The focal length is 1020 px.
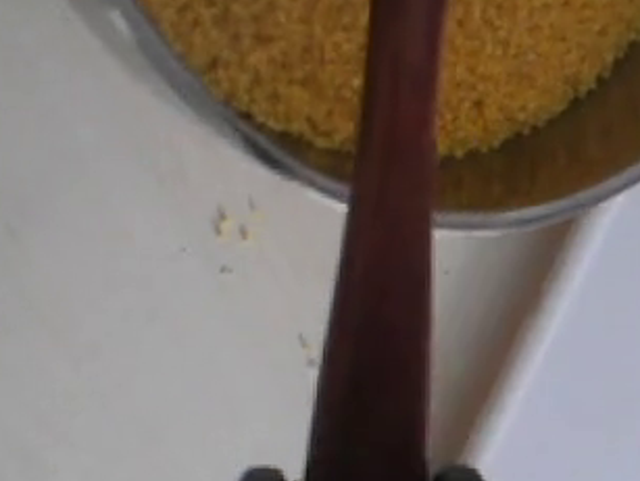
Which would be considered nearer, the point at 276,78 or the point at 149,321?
the point at 276,78

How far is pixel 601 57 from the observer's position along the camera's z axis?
162 mm

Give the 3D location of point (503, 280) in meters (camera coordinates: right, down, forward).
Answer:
(0.043, 0.009, 0.236)

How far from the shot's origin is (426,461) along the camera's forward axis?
0.109m

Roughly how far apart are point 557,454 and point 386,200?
0.179 metres

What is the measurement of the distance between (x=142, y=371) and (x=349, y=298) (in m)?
0.094

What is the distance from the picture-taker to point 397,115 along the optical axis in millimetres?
108

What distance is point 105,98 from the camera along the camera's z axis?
0.172 meters

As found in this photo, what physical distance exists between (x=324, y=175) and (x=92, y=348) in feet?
0.268

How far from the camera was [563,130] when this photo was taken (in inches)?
6.20

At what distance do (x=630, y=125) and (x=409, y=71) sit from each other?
0.059 meters

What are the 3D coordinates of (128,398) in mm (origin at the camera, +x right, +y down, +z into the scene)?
(-36, 29, 192)

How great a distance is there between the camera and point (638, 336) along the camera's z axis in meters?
0.269

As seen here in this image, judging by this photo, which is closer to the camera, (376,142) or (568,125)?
(376,142)

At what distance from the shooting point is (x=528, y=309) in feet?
0.788

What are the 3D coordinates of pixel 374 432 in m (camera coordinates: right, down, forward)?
(0.006, 0.020, 0.105)

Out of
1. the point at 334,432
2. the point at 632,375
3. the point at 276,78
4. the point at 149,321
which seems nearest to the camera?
the point at 334,432

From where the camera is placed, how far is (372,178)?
0.353 feet

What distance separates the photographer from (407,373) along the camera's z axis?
0.348 feet

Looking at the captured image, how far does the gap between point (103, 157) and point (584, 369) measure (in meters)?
0.143

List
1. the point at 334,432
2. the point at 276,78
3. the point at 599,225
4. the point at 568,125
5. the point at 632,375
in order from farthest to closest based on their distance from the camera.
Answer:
the point at 632,375, the point at 599,225, the point at 568,125, the point at 276,78, the point at 334,432

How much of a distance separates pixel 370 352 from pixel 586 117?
7.1cm

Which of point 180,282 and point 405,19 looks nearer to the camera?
point 405,19
